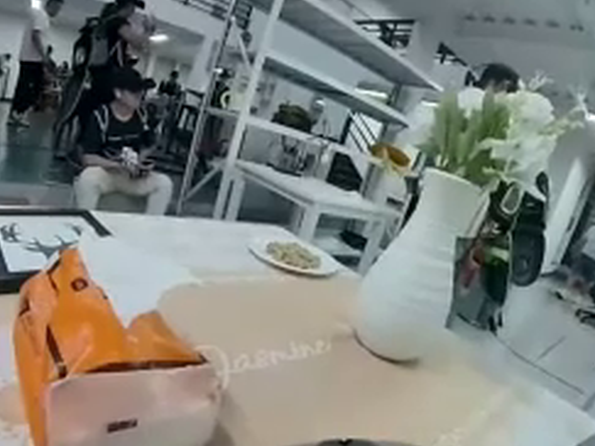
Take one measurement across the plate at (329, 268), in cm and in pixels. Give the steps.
Physical size ≈ 14.6 cm
Edge pixels: (253, 243), (337, 271)
Size in the image = √((337 - 253)² + (271 - 243)²) = 89 px
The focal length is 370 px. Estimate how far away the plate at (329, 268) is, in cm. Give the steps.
Distance = focal length · physical size / size in the image = 370 · 14.6 / 89 = 60.7 cm
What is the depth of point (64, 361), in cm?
14.7
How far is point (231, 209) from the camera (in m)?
2.196
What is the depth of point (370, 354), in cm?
39.2
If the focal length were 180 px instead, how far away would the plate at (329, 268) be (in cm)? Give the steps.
Distance = focal length · physical size / size in the image = 180 · 14.6 / 89 = 29.5 cm
